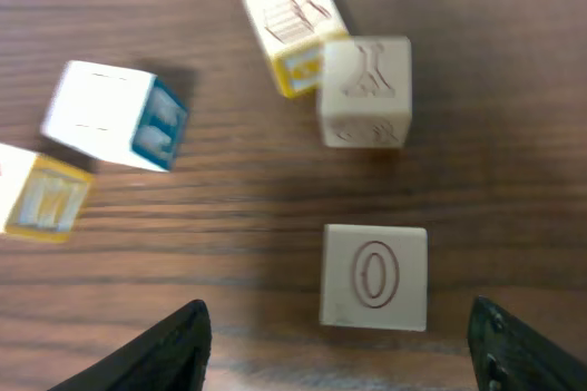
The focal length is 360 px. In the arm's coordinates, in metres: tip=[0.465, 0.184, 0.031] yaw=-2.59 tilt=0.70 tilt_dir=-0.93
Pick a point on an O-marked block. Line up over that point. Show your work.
O-marked block: at (372, 276)
Spot straight below the gripper: (335, 328)
Gap right in the image ≈ 0.011 m
Gap up in the image ≈ 0.014 m
Image right, in the arm's axes = (cos(yaw), sin(yaw)) = (cos(-2.59), sin(-2.59)) = (-0.852, -0.524)
Image up, in the arm's axes = (-sin(yaw), cos(yaw)) = (0.524, -0.852)
Move = gap right × image right + gap up × image up = 0.011 × (-0.852, -0.524) + 0.014 × (0.524, -0.852) = (-0.002, -0.018) m
New position = tip + move = (0.465, 0.184) + (-0.002, -0.018) = (0.463, 0.166) m
Length of the move = √((-0.002)² + (-0.018)²) = 0.018 m
Lined up before the move (within 0.02 m)? 0.018 < 0.02, so yes
